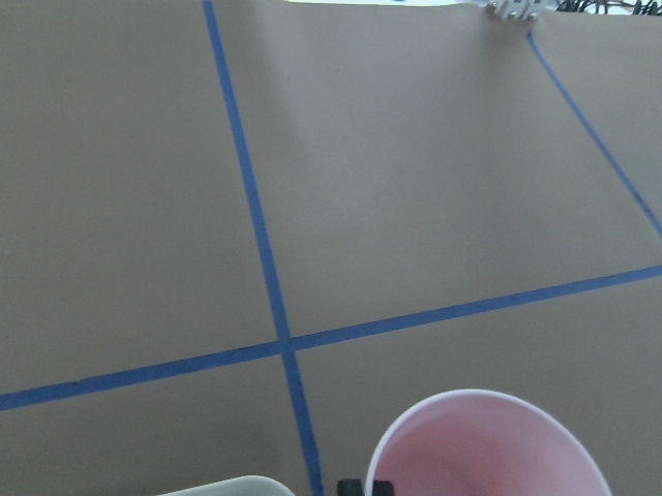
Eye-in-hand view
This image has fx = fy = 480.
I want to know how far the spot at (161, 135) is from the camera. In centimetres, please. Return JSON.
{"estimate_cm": 41.0}
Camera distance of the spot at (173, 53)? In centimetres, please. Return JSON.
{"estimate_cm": 46.4}
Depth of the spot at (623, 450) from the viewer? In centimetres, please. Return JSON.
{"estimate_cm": 35.2}
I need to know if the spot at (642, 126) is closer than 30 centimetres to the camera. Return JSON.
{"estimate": false}
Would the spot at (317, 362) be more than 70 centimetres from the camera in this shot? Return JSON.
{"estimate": false}
